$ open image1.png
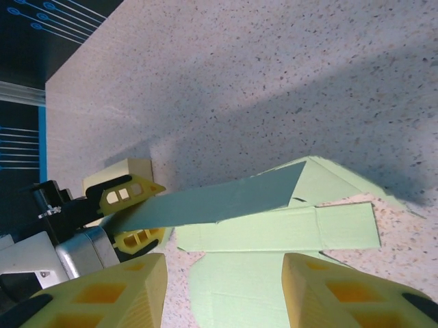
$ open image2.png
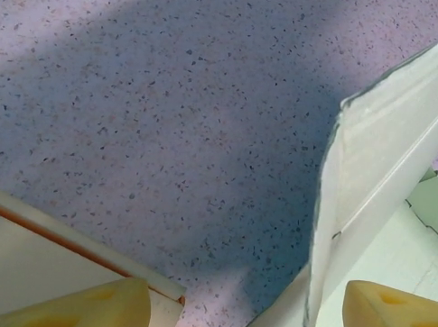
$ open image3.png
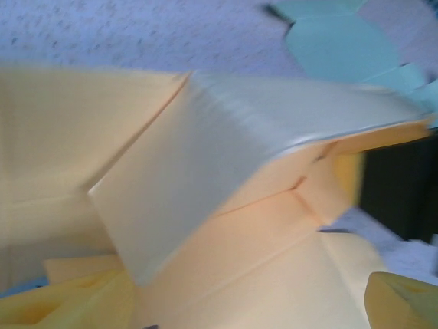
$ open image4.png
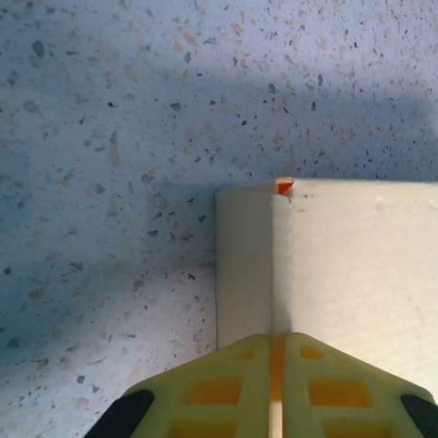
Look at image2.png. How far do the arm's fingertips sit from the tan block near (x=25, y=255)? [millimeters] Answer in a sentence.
From the end effector fingertips to the tan block near (x=25, y=255) it is 100 mm.
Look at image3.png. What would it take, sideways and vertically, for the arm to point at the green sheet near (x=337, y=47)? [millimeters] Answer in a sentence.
Pointing the fingers straight at the green sheet near (x=337, y=47) calls for a shift of 109 mm right and 48 mm up.
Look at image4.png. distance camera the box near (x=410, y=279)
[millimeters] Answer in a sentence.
In camera coordinates, the box near (x=410, y=279) has a depth of 112 mm.
